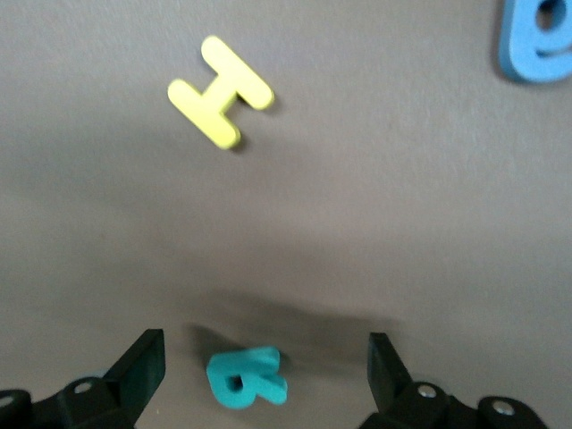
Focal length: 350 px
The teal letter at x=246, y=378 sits 6.1 in from the camera.
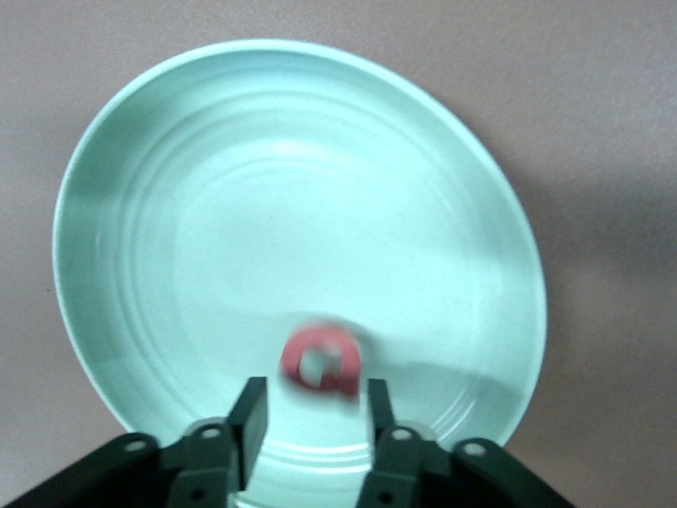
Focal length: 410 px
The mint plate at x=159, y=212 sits 7.2 in from the camera.
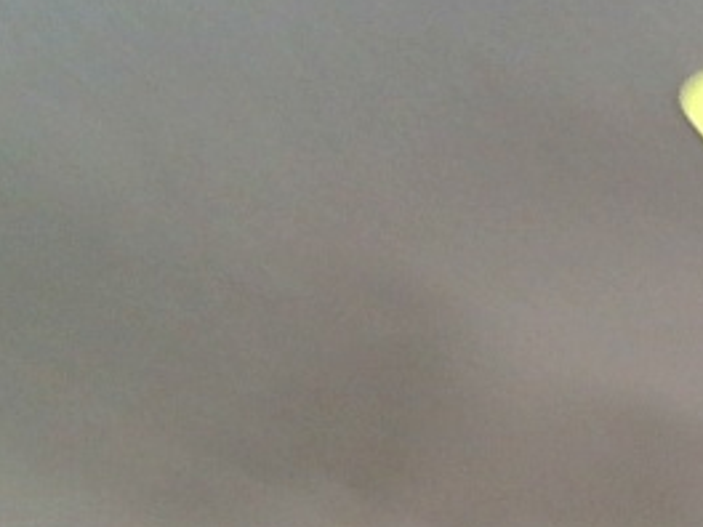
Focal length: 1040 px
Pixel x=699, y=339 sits 7.7 in from the camera.
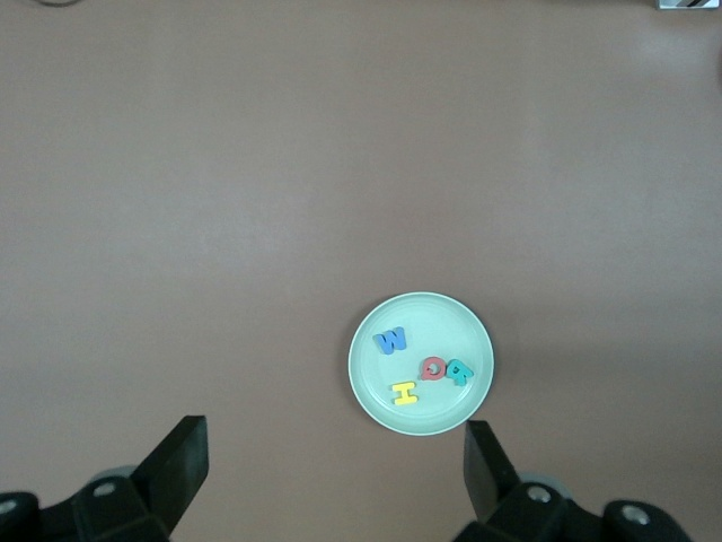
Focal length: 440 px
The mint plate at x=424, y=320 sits 24.3 in from the camera.
